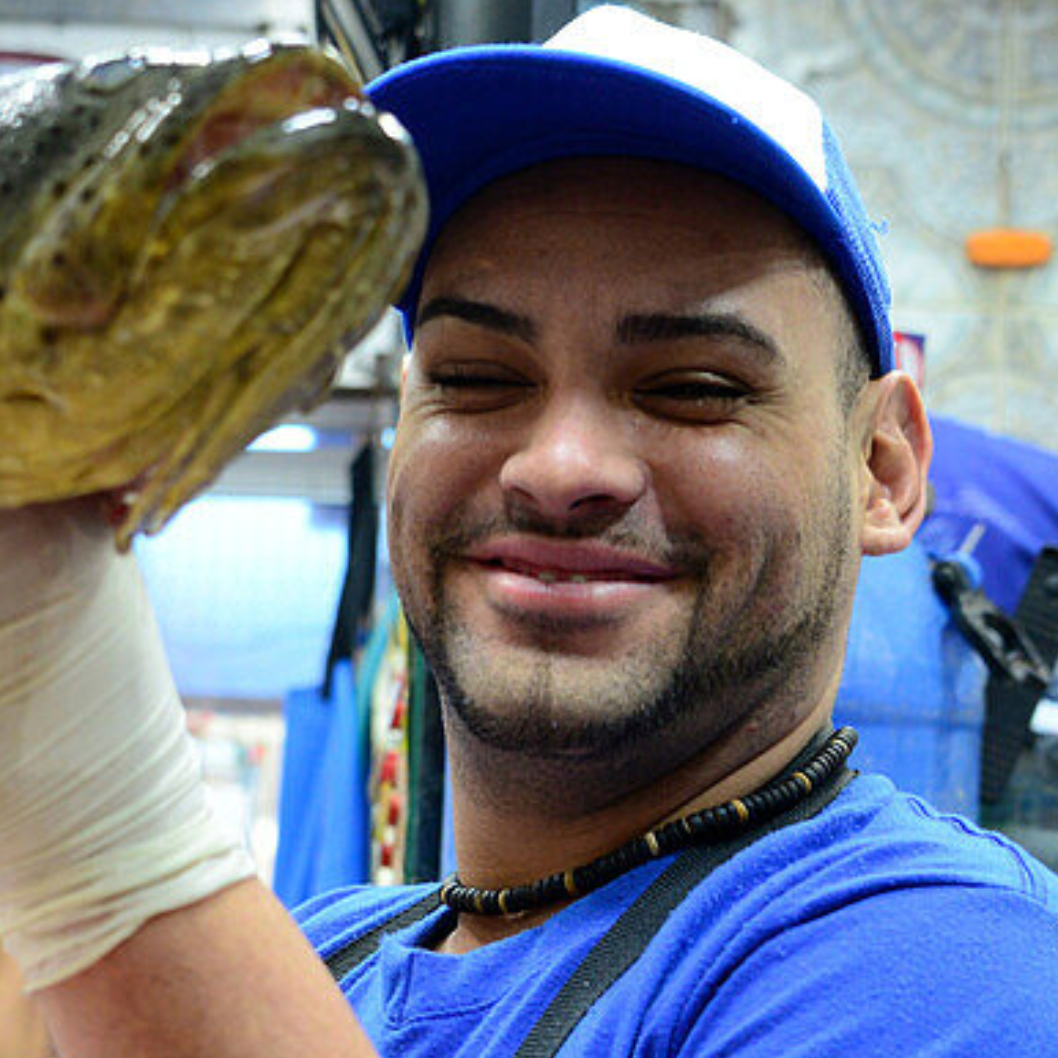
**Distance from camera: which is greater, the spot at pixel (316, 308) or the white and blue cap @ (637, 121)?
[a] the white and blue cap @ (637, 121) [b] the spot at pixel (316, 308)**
[a] the white and blue cap @ (637, 121)

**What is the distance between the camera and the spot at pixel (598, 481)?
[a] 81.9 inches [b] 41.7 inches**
[b] 41.7 inches

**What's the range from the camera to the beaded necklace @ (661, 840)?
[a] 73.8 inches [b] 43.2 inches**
[b] 43.2 inches

